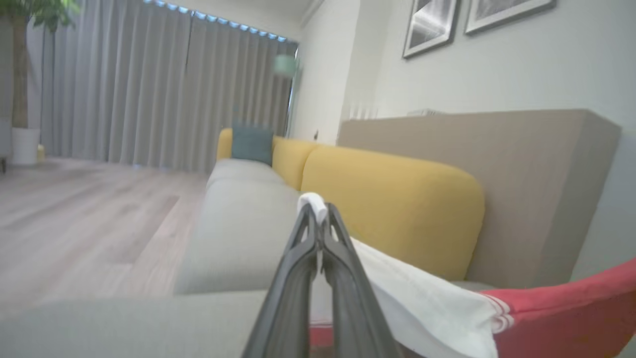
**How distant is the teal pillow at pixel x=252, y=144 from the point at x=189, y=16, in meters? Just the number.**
1.98

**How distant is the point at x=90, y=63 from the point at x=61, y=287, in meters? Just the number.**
3.24

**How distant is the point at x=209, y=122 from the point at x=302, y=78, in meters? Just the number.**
1.42

